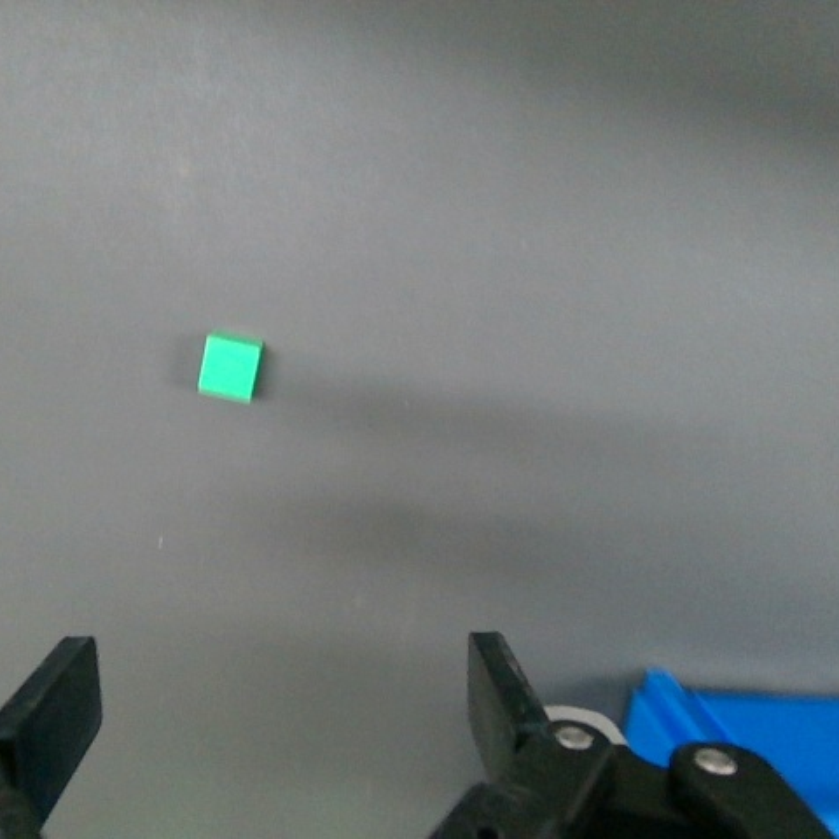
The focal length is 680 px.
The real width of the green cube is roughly thirty-seven millimetres.
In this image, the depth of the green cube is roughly four hundred forty-five millimetres.
